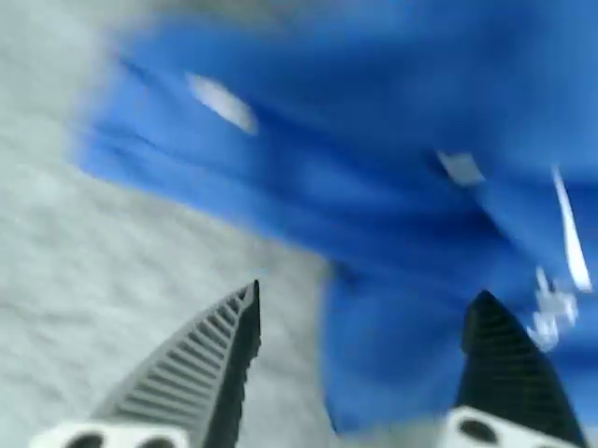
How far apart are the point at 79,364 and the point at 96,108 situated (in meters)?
0.13

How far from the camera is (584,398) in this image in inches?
7.43

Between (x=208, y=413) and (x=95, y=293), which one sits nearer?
(x=208, y=413)

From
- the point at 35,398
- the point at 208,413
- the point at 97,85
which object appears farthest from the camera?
the point at 35,398

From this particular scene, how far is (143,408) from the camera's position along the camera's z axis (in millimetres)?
82

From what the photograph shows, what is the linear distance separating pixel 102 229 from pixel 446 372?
0.16 m

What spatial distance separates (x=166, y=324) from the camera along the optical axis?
199 millimetres

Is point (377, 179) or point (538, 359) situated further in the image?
point (377, 179)

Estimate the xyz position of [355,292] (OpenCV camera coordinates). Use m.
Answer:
(0.029, 0.031, 0.188)

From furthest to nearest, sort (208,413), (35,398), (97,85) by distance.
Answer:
(35,398) → (97,85) → (208,413)

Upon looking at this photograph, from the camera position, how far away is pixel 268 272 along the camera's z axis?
18.8 centimetres

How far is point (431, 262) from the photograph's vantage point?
177 mm

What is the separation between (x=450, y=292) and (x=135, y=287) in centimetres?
13.8

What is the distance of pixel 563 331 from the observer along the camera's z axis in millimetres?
173

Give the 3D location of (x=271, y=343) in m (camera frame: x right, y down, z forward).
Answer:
(-0.009, 0.058, 0.200)

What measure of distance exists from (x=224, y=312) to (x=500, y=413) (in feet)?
0.22

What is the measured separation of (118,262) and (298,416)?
4.66 inches

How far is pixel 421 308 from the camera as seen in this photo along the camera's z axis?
0.18m

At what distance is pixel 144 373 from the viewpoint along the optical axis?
91mm

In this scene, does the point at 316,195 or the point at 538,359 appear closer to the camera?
the point at 538,359

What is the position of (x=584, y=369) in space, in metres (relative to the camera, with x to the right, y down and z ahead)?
(0.126, 0.063, 0.181)

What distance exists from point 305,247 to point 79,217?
0.317ft

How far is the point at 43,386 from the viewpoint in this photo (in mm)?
217
